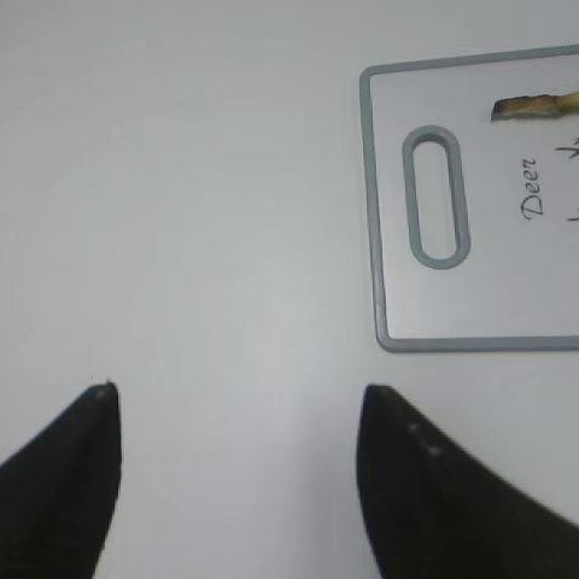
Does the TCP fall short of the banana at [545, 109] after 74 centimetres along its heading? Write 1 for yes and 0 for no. 0
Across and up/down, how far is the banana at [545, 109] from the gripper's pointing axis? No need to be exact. The gripper should go 22 centimetres to the right and 3 centimetres up.
